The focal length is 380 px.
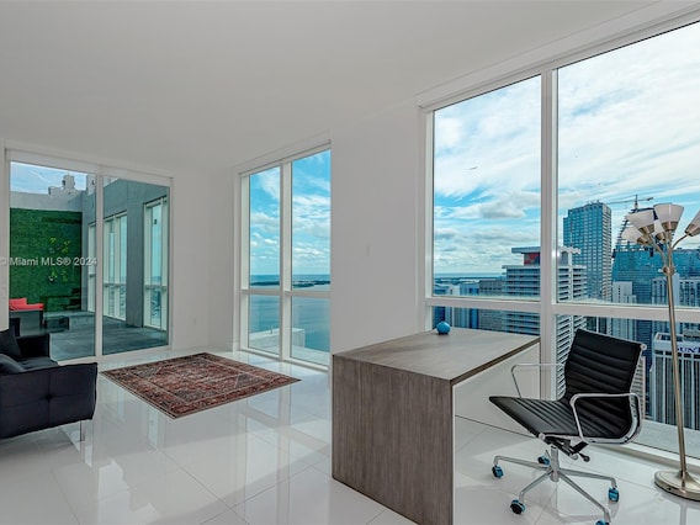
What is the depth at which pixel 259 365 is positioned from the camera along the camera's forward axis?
17.6 ft

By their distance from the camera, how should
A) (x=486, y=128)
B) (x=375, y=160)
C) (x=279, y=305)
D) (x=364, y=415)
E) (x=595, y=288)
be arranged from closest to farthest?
(x=364, y=415), (x=595, y=288), (x=486, y=128), (x=375, y=160), (x=279, y=305)

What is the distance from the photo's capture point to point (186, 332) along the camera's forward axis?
644 centimetres

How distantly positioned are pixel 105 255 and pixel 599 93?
625 cm

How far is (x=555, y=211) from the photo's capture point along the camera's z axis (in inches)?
127

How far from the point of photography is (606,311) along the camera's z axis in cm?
293

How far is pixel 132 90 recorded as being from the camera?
3592 mm

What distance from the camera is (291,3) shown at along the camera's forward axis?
2.52 m

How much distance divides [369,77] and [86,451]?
151 inches

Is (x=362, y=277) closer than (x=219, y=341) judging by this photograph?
Yes

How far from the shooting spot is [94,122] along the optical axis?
4.31 meters

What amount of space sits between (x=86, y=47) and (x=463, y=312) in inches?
152

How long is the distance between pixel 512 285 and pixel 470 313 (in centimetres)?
46

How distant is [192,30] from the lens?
2.74 meters

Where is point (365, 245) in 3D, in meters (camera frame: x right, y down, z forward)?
(0.17, -0.19, 4.40)

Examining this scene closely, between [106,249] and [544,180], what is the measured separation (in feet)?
19.0

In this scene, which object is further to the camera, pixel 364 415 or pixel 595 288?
pixel 595 288

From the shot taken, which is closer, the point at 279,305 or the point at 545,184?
the point at 545,184

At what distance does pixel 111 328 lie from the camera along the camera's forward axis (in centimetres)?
569

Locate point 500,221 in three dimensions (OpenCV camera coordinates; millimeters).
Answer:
(1362, -373, 3546)

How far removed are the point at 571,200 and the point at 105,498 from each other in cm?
386

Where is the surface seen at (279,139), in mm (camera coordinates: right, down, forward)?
(-969, -1664, 5186)

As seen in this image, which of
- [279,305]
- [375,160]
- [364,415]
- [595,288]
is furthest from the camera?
[279,305]
